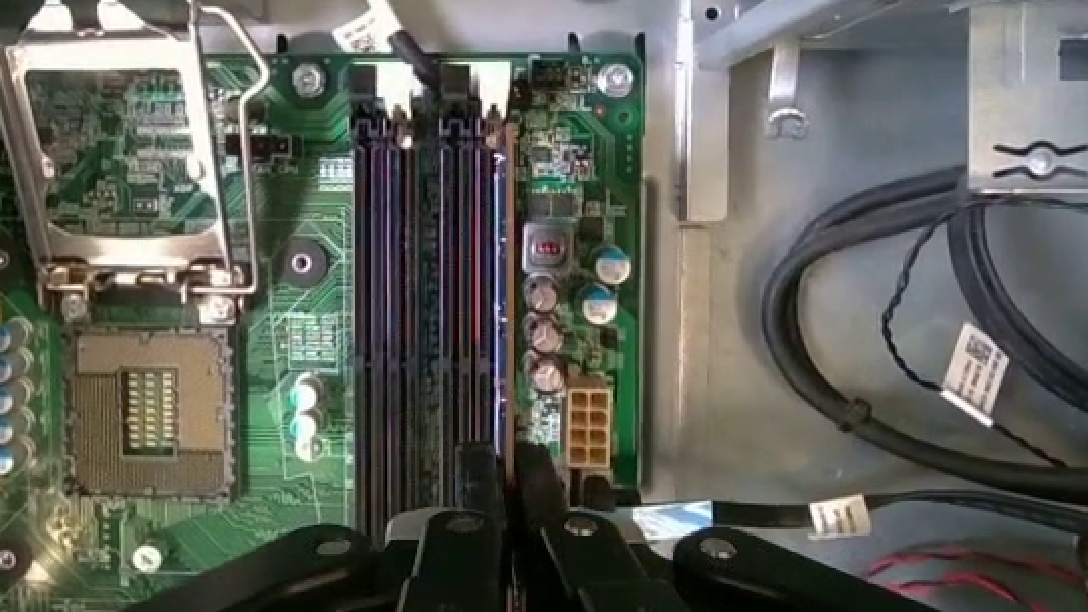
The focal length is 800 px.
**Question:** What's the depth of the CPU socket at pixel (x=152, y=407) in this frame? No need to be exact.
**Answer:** 0.19 m.

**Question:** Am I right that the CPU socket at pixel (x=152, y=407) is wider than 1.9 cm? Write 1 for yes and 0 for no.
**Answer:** 1

